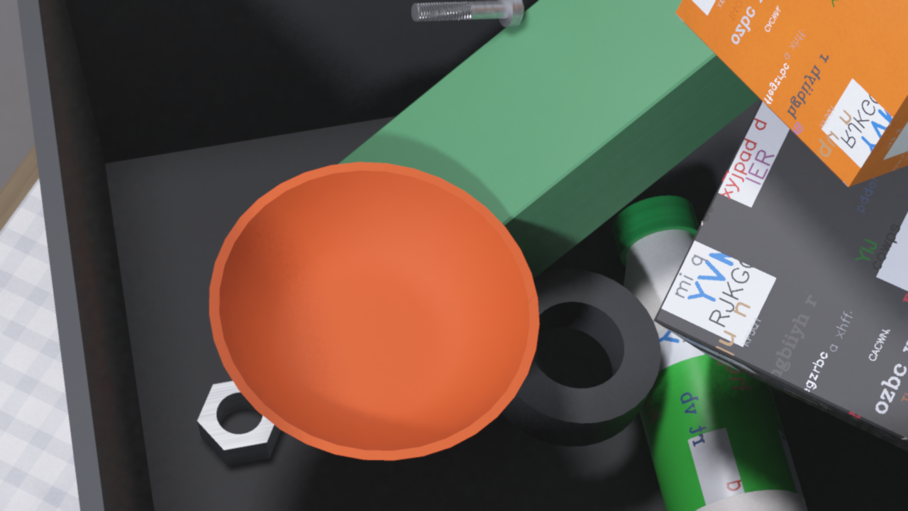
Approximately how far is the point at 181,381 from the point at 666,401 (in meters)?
0.174

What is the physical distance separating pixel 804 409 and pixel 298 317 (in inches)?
7.88

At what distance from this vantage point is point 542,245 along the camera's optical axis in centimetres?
71.4

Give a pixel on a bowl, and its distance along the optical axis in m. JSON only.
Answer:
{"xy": [374, 311], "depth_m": 0.686}

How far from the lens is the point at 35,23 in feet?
1.942

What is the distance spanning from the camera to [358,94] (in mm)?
821

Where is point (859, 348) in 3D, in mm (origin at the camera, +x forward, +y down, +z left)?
(640, 27, -118)

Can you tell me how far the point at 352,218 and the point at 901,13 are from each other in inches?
7.95

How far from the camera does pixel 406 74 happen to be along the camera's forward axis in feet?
2.677

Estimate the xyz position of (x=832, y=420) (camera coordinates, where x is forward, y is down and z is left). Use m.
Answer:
(0.774, 0.058, -0.134)

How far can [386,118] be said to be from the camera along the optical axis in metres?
0.838

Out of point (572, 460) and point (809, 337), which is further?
point (572, 460)

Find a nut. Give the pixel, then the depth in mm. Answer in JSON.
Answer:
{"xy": [227, 441], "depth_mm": 754}

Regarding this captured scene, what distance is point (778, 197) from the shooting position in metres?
0.656

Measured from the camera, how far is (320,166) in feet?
2.712

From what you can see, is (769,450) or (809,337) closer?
(809,337)

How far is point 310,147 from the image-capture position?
0.831 m

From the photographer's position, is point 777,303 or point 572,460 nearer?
point 777,303

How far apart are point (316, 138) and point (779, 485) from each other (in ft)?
0.756
